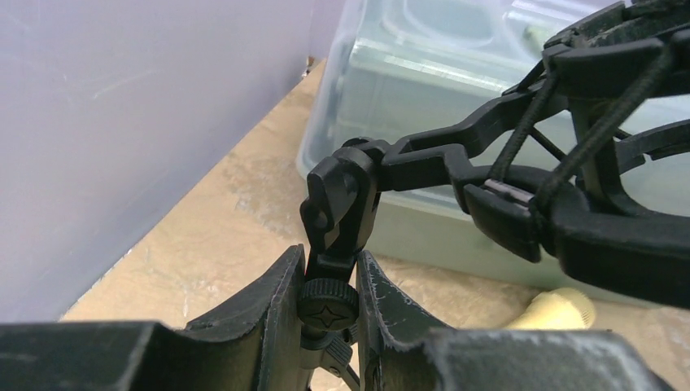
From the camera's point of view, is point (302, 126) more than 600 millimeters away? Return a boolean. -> False
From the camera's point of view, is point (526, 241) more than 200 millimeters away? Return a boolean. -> False
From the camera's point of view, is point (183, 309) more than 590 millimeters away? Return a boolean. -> False
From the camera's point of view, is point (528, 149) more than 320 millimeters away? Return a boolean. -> False
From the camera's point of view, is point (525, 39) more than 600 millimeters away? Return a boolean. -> False
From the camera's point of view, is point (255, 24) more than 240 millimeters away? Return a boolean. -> True
